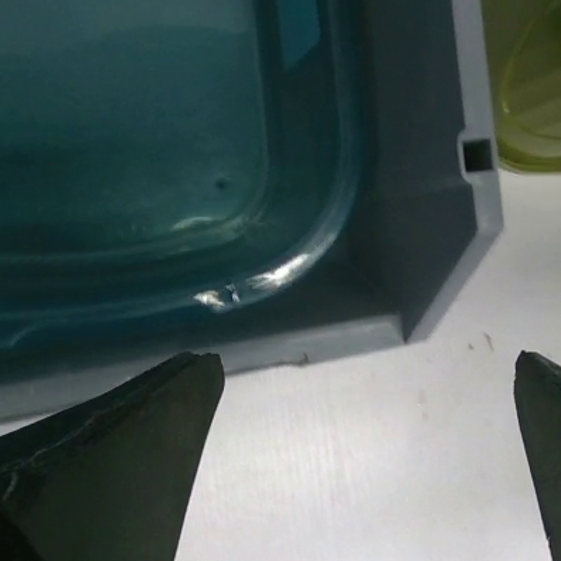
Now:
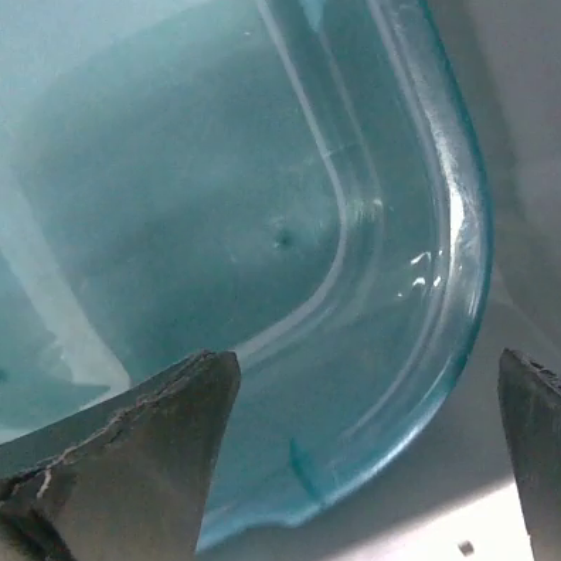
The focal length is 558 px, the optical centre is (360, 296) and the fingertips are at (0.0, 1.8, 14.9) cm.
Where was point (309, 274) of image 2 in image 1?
[230, 210]
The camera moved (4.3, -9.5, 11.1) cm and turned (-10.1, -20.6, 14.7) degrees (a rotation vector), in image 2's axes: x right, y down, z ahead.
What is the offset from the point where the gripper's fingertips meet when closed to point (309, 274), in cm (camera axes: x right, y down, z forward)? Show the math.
Same point in image 1: (230, 210)
Lens distortion: small
Without the rotation = (230, 210) rotated by (10.1, 20.6, -14.7) degrees = (400, 120)
Parallax in y = 120 - 274 = -154 px
Pixels from centre = 120 - 296 = -176 px
Depth = (focal length * move down - pixels from centre * move ahead) / parallax = (558 * (-9.5) - (-176) * 11.1) / (-154) = (-5301 - (-1953.6)) / (-154) = -3347.4 / (-154) = 21.7 cm
Right of the camera = (x - centre x) * depth / focal length = (309 - 360) * 21.7 / 558 = -2.0 cm
Down from the camera = (y - centre y) * depth / focal length = (274 - 296) * 21.7 / 558 = -0.9 cm
Offset = (right, down, depth) - fingertips = (-2.0, -0.9, 21.7) - (0.0, 1.8, 14.9) = (-2.0, -2.7, 6.8) cm
Between the fingers? no
